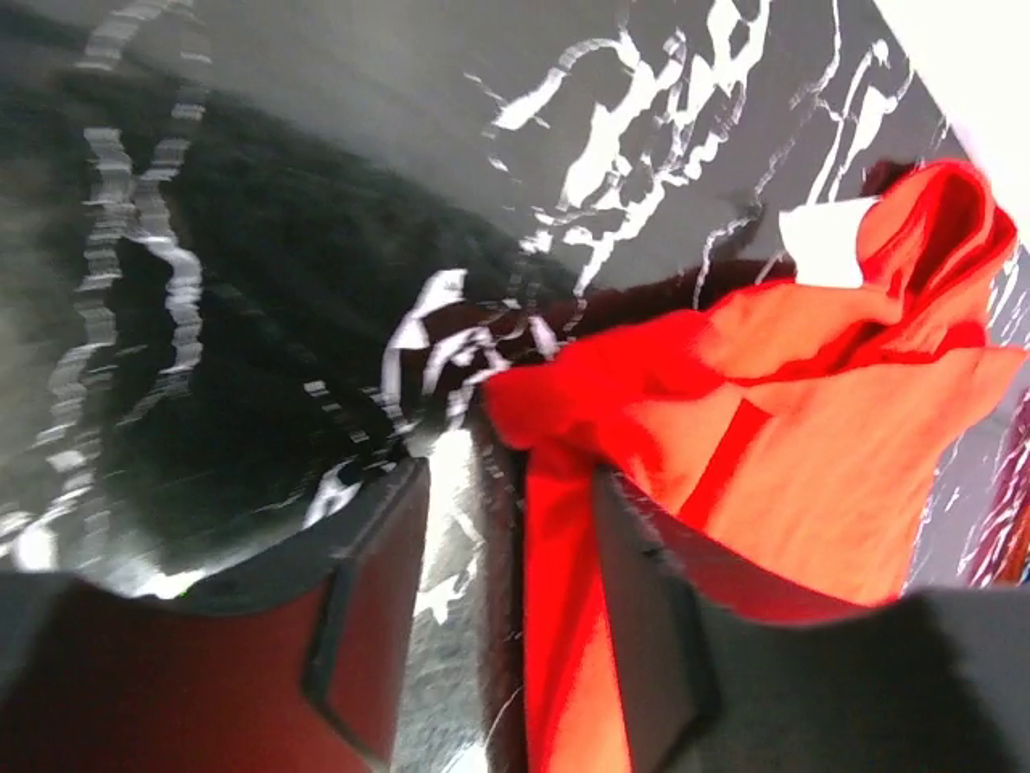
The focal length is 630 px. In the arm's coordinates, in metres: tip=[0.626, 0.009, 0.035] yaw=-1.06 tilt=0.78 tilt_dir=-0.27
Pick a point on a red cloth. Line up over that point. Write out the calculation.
Red cloth: at (784, 417)
Where the gripper would land: (475, 450)
Gap right in the image ≈ 0.102 m
Gap up in the image ≈ -0.006 m, after correcting for the viewing angle (in raw pixels, the point is above the landing spot)
Image right, in the arm's axes = (cos(yaw), sin(yaw)) = (cos(-1.06), sin(-1.06)) = (0.489, -0.872)
Image up, in the arm's axes = (-sin(yaw), cos(yaw)) = (0.872, 0.489)
Move = gap right × image right + gap up × image up = 0.102 × (0.489, -0.872) + (-0.006) × (0.872, 0.489) = (0.045, -0.092) m
New position = tip + move = (0.626, 0.009) + (0.045, -0.092) = (0.671, -0.083) m
Distance to move = √(0.045² + (-0.092)²) = 0.102 m
Lined up before moving (within 0.02 m)? 0.102 ≥ 0.02, so no
